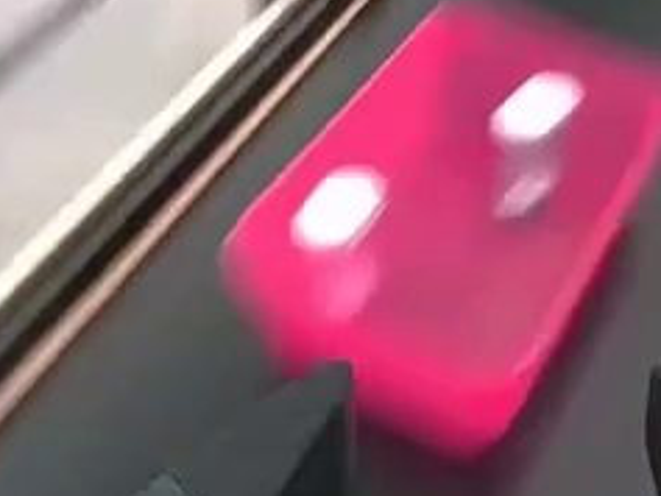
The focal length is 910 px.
How long is it, the small bottle @ (531, 121)? Use cm. -> 7.4
How far is the small bottle @ (531, 121) from the white cap @ (344, 204)? Use cm. -> 9.6
Quick one: is the small bottle @ (531, 121) under 2 centimetres wide? -> No
What's the distance from my viewpoint to the white cap @ (344, 204)? Use cm. -> 36.2
Range to the small bottle @ (531, 121)? Use cm. -> 40.0
